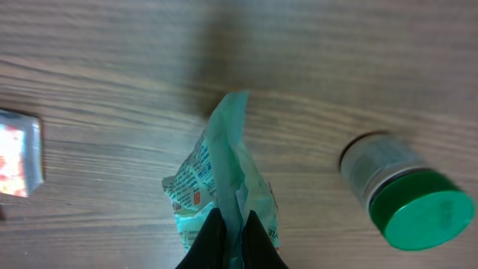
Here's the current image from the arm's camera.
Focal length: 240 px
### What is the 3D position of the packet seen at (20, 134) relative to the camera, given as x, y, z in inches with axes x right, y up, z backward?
(-6.8, 0.0, -7.6)

